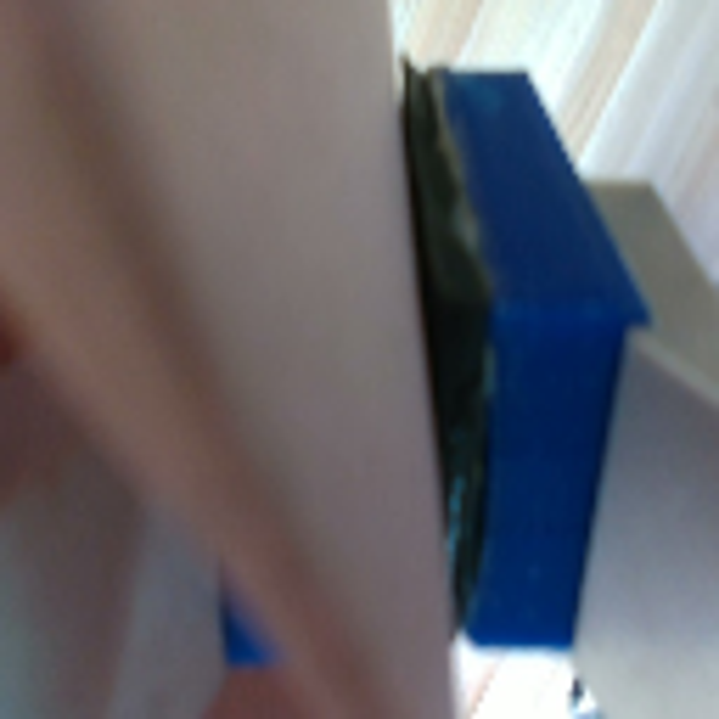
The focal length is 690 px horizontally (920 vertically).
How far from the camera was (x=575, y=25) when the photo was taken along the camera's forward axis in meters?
0.430

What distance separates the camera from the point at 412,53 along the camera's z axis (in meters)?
0.409

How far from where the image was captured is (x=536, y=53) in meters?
0.429

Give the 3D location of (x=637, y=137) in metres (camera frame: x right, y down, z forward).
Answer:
(0.183, -0.109, 0.463)

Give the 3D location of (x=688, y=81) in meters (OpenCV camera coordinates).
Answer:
(0.215, -0.136, 0.460)

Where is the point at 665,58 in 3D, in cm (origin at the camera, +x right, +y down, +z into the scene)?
(19.7, -14.4, 45.1)

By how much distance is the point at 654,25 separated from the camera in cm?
44.3

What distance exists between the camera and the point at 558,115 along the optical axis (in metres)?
0.445

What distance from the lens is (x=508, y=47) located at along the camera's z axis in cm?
42.2

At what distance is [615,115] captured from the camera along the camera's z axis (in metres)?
0.454

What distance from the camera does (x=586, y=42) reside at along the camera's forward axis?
1.425ft

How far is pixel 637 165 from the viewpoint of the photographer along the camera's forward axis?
469mm
